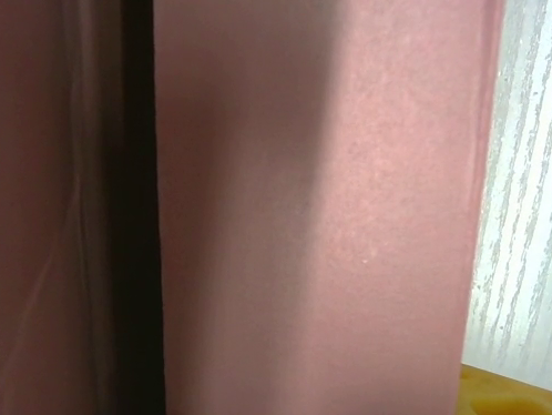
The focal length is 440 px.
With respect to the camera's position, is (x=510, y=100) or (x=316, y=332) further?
(x=510, y=100)

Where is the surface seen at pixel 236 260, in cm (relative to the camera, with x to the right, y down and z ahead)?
(-0.5, 0.7, 5.7)

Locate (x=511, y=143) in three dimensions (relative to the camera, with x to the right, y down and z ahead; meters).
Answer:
(0.076, -0.021, 0.141)

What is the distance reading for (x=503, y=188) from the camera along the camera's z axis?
0.474 ft

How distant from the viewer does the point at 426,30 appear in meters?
0.049

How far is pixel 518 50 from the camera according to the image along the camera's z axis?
13.5cm

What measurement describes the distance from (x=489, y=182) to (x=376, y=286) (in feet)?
0.349

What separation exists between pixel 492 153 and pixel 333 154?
0.110 m

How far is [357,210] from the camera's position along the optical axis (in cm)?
5.4

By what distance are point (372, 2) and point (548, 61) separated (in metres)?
0.115

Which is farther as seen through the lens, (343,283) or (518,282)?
(518,282)

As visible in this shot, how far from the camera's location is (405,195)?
0.054 m

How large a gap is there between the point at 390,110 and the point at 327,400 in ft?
0.130

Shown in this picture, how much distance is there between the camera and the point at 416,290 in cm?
5.7

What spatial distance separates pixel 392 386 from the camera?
60mm

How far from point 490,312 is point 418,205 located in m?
0.121

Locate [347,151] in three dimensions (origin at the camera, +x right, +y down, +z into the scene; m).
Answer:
(0.009, -0.007, 0.053)

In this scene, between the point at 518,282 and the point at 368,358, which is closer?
the point at 368,358

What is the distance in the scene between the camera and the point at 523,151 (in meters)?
0.141

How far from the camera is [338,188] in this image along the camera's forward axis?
5.4cm
